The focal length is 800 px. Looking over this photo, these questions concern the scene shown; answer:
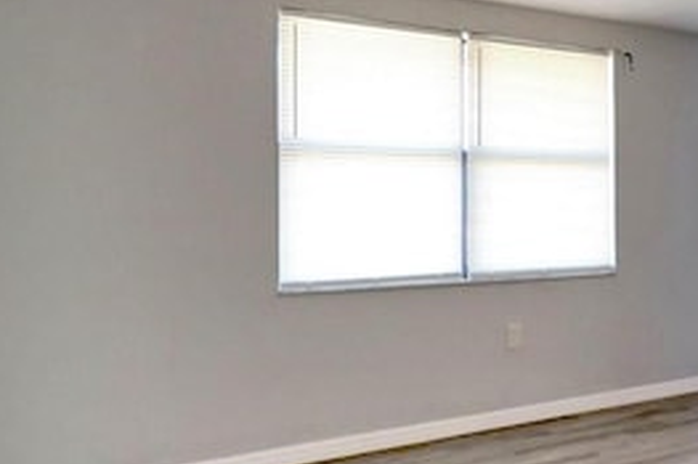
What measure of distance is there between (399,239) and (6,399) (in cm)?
181

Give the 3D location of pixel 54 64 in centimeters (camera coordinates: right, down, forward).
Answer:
(-118, -71, 369)

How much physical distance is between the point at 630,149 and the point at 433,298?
163 cm

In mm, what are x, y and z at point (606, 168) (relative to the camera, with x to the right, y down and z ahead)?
(1594, -394, 4711)

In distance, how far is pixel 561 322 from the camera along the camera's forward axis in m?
4.58

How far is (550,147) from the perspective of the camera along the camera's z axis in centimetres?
457

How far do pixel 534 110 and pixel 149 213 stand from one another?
2.15 metres

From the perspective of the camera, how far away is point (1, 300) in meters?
3.65

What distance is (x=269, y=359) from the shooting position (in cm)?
400

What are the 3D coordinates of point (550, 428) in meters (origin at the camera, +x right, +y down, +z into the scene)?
(1.13, 1.10, 4.35)

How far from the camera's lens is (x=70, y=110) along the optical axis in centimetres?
371

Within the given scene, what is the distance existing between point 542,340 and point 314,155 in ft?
5.59

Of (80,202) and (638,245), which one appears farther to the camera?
(638,245)

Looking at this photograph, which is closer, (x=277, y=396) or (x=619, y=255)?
(x=277, y=396)

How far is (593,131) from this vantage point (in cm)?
468

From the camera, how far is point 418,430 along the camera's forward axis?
425 cm

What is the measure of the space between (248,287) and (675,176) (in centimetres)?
279

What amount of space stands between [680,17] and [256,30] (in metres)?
2.50

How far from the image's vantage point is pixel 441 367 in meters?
4.31

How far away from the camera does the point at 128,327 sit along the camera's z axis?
3.79m

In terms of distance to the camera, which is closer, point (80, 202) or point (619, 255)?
point (80, 202)
